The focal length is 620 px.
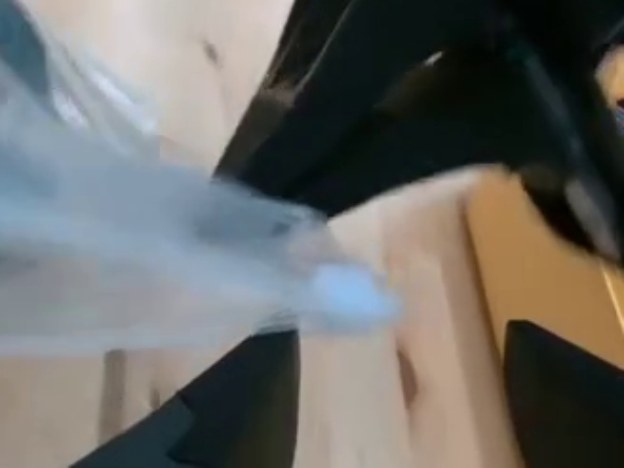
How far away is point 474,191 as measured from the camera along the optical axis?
1.156 ft

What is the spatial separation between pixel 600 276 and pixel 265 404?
0.755 ft

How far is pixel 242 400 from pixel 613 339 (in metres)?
0.231

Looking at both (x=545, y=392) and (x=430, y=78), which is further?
(x=430, y=78)

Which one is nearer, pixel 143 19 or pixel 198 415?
pixel 198 415

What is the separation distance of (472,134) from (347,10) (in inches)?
1.46

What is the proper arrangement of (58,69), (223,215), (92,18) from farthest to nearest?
(92,18) > (58,69) > (223,215)

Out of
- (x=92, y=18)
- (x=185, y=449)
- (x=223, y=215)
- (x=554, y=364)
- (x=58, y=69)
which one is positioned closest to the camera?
(x=185, y=449)

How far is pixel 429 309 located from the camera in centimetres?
30.0

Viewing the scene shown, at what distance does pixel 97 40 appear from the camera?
24.0 centimetres

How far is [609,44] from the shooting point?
0.123m

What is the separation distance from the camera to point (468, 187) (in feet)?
1.225

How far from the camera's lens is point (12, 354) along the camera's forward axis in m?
0.173

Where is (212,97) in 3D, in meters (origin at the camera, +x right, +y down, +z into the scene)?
(-0.042, -0.058, 0.267)

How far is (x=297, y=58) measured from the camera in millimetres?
135

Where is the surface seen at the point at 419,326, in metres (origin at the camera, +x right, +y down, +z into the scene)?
(0.051, 0.044, 0.290)

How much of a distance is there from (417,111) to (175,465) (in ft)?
0.293

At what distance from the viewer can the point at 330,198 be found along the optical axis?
5.15 inches

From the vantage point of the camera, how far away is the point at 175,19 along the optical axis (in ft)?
0.895

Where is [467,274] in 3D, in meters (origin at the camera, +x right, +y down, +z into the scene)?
(0.085, 0.022, 0.333)

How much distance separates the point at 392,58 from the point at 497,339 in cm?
22.9

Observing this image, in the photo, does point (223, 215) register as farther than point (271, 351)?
Yes

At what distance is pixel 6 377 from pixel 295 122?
0.110 meters
